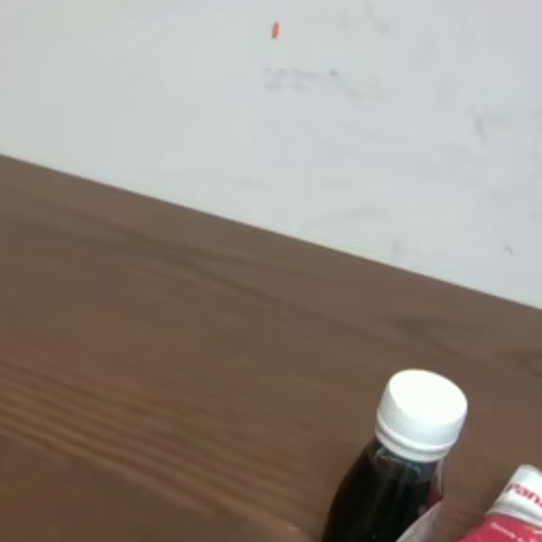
- Is the white cap at (420,414) more than 0.01 m in width?
A. No
B. Yes
- B
- Tell me which way the white cap at (420,414) should move sideways to be centred in the frame.
A. right
B. left
- B
